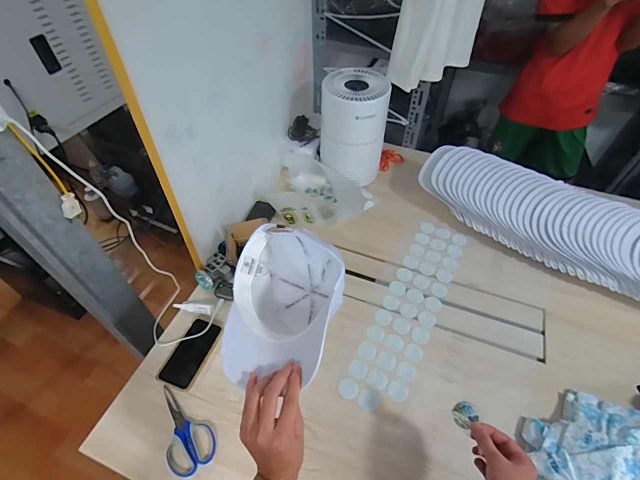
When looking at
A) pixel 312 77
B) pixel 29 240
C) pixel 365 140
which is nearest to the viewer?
pixel 29 240

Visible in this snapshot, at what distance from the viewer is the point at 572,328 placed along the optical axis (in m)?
0.840

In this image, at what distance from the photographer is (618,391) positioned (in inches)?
29.53

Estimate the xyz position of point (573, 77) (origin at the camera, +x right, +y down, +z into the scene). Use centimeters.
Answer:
(89.5, -57.3, 124.7)

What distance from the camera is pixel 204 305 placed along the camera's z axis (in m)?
0.860

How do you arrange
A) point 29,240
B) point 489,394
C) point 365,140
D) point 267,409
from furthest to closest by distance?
point 365,140
point 489,394
point 29,240
point 267,409

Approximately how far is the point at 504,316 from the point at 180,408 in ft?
2.530

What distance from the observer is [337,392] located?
2.469ft

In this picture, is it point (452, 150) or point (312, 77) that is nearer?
point (452, 150)

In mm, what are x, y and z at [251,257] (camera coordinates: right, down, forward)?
(-119, 30, 613)

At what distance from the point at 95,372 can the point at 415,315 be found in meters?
1.419

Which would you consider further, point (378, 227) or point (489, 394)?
point (378, 227)

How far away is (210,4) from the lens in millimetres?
714

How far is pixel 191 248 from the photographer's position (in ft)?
2.778

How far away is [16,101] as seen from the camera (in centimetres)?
104.5

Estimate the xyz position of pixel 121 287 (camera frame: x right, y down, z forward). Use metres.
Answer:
(-0.502, 0.121, 0.893)

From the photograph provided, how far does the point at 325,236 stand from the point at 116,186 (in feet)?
4.268

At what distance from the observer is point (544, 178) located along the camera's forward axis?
914mm

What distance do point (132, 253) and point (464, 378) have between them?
1.734 m

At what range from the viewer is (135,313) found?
97.7cm

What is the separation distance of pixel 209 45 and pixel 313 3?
500 mm

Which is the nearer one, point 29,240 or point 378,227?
point 29,240

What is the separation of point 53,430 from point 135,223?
0.988m
